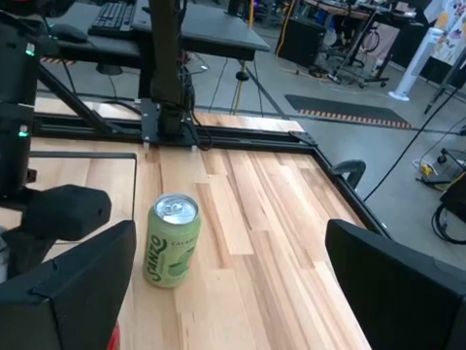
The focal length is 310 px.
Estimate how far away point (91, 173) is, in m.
0.585
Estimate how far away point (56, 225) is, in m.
0.212
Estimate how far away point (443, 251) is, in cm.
190.2
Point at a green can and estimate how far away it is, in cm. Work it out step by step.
Pixel: (174, 223)
Opposite edges: (147, 238), (195, 242)
Apparent size = √((195 - 147)² + (242 - 238)²) = 48 px
Actual size ≈ 5.9 cm
Distance = focal length · actual size / apparent size = 310 · 5.9 / 48 = 38.1 cm
